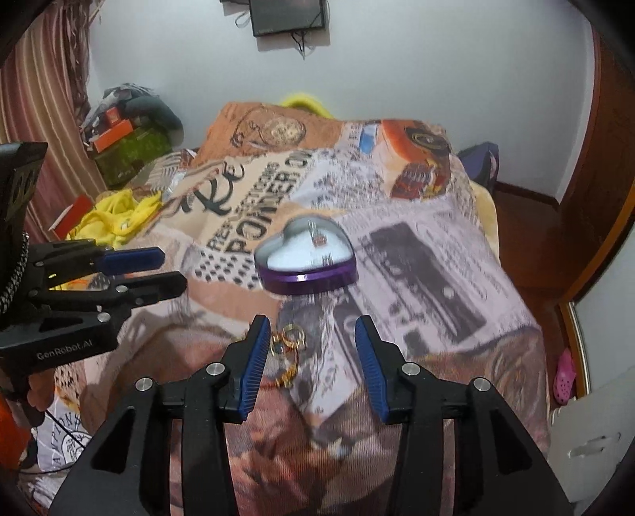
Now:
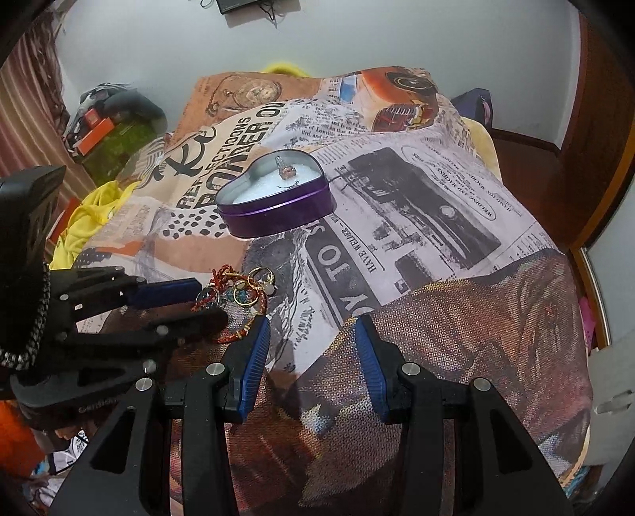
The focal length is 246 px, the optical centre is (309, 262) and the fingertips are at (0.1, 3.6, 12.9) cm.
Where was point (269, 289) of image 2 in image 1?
[300, 346]
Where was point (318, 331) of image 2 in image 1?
[341, 385]
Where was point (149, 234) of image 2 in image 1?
[182, 271]
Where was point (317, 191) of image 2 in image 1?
[346, 267]
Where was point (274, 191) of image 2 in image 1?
[307, 258]
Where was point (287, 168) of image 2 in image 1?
[318, 236]
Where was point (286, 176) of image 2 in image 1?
[317, 244]
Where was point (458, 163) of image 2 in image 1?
[462, 243]
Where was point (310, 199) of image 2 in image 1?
[340, 273]
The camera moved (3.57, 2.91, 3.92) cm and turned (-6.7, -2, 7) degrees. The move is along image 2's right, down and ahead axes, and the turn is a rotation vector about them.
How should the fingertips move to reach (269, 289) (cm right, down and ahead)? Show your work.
Match in image 1: (300, 346)
Lens distortion: small
Without the rotation = (300, 346) rotated by (6.7, 2, -7) degrees = (317, 315)
Shift in x = 317 − 269 = 48 px
Pixels from centre = 317 − 309 = 8 px
Depth = (focal length × move right − pixels from centre × move ahead) ÷ shift = (246 × 3.57 − 8 × 3.92) ÷ 48 = (878.22 − 31.36) ÷ 48 = 846.86 ÷ 48 = 17.6 cm
Right of the camera = (x − centre x) × depth ÷ focal length = (269 − 309) × 17.6 ÷ 246 = -2.9 cm
Down from the camera = (y − centre y) × depth ÷ focal length = (289 − 262) × 17.6 ÷ 246 = 1.9 cm
Offset = (right, down, depth) − fingertips = (-2.9, 1.9, 17.6) − (0.1, 3.6, 12.9) = (-3.0, -1.7, 4.7) cm
Between the fingers? no
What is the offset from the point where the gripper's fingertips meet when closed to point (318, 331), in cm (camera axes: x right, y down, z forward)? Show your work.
Match in image 1: (341, 385)
Lens distortion: too large to triangulate
Depth by eye ≈ 14.1 cm
Right of the camera = (x − centre x) × depth ÷ focal length = (318 − 309) × 14.1 ÷ 246 = 0.5 cm
Down from the camera = (y − centre y) × depth ÷ focal length = (331 − 262) × 14.1 ÷ 246 = 4.0 cm
Offset = (right, down, depth) − fingertips = (0.5, 4.0, 14.1) − (0.1, 3.6, 12.9) = (0.4, 0.4, 1.2) cm
Between the fingers? maybe
